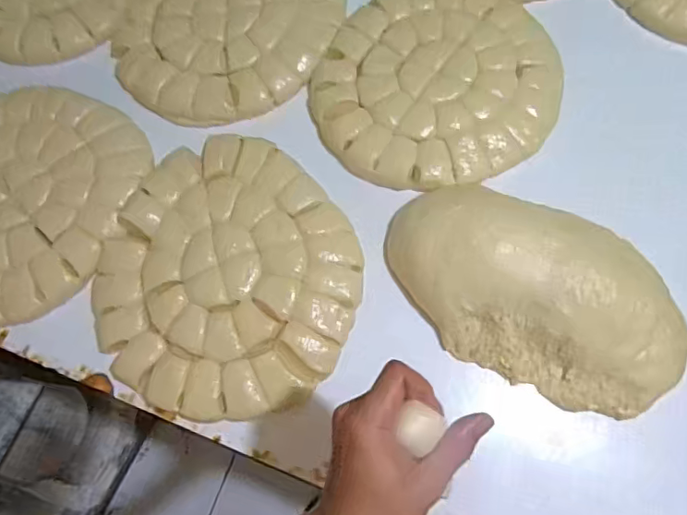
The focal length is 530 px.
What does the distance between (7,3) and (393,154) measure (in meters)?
0.570

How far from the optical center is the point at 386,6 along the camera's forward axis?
2.338 ft

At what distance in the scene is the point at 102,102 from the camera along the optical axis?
67.5 centimetres

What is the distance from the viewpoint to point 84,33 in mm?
711

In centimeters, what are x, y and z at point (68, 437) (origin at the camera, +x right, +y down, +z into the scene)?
(-68.0, 44.3, 132.2)

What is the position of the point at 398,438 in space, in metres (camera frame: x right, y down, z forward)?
(0.036, 0.120, 0.355)

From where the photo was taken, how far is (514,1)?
71.0cm

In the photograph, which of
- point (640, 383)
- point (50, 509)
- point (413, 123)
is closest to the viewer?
point (640, 383)

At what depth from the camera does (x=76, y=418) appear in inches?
51.93

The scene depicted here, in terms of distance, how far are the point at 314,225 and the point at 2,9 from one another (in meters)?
0.531

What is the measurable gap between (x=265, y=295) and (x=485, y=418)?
0.305 metres

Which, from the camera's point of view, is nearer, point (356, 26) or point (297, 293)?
point (297, 293)

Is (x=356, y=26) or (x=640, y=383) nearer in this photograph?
(x=640, y=383)

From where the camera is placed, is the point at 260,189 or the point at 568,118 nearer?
the point at 260,189

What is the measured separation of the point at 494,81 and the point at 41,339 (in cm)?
63.6

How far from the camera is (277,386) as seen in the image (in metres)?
0.578

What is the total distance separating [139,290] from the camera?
60.6 cm

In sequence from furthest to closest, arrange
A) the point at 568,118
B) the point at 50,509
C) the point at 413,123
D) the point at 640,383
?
the point at 50,509 > the point at 568,118 > the point at 413,123 > the point at 640,383

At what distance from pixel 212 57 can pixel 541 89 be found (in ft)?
1.419

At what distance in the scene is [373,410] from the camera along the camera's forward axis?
35.2cm

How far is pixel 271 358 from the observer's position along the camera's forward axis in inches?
22.99

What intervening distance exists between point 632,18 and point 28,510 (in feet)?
5.216

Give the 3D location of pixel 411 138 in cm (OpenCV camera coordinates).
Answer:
(8.4, -14.8, 65.0)
